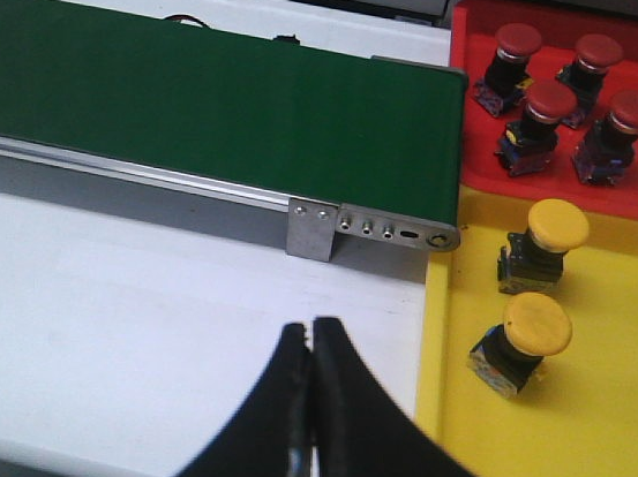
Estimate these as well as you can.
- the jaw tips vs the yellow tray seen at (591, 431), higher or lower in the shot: Higher
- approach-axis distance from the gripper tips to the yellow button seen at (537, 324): 181 mm
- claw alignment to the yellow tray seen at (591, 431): 176 mm right, 188 mm down
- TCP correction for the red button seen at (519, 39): 168 mm right, 37 mm up
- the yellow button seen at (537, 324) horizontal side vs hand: Right
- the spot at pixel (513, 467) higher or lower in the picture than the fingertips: Lower
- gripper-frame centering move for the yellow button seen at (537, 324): 125 mm right, 102 mm down
